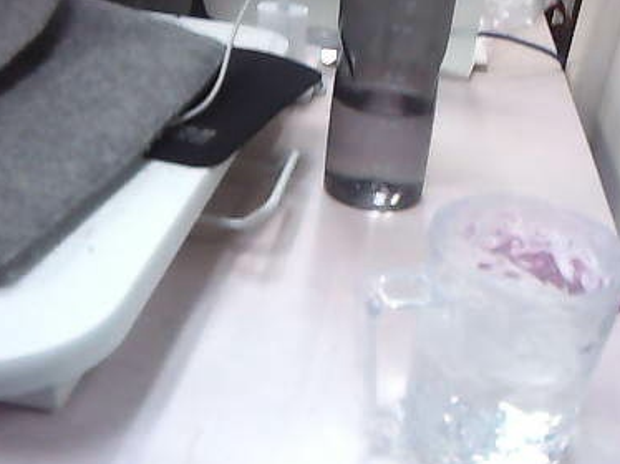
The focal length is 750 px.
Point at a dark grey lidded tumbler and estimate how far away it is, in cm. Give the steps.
Location: (387, 52)
Endpoints: (340, 36), (443, 57)
Apparent size = sqrt((443 - 340)**2 + (57 - 36)**2) = 105 px
Real size ~ 6.6 cm
Depth = focal length * real size / apparent size = 750 * 6.6 / 105 = 47.1 cm
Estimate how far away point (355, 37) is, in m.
0.466
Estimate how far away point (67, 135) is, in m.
0.390
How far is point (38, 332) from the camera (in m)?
0.279
